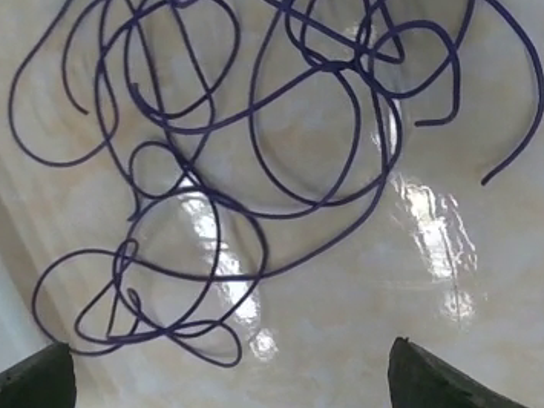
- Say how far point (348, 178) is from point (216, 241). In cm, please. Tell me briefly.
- The actual distance between point (348, 178) and point (216, 241) is close to 6.0 cm.
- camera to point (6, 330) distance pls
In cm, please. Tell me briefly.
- Point (6, 330) has a depth from the camera of 25.4 cm.
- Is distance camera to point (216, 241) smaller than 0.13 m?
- no
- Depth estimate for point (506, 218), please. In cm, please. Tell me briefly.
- In camera coordinates, point (506, 218) has a depth of 20.5 cm.
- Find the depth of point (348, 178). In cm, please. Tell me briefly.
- In camera coordinates, point (348, 178) has a depth of 21.9 cm.
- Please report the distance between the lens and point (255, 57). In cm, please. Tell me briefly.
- Point (255, 57) appears at a camera distance of 21.6 cm.
